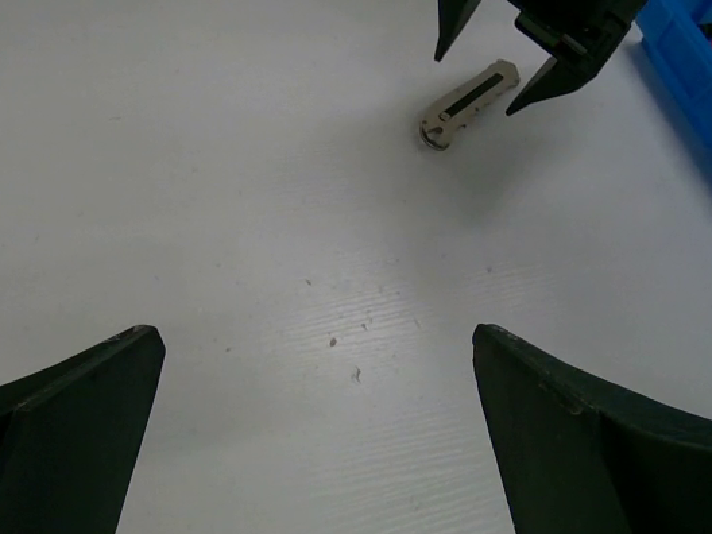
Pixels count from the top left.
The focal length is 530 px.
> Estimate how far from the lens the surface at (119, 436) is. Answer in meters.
Roughly 0.12 m.
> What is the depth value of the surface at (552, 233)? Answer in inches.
The camera is 16 in from the surface at (552, 233).
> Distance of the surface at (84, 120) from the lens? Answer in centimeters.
The surface at (84, 120) sits about 41 cm away.
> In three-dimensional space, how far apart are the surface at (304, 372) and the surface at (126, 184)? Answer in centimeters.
Just about 20 cm.
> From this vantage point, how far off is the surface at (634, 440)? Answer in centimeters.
The camera is 7 cm from the surface at (634, 440).
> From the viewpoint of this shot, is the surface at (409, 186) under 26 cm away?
no
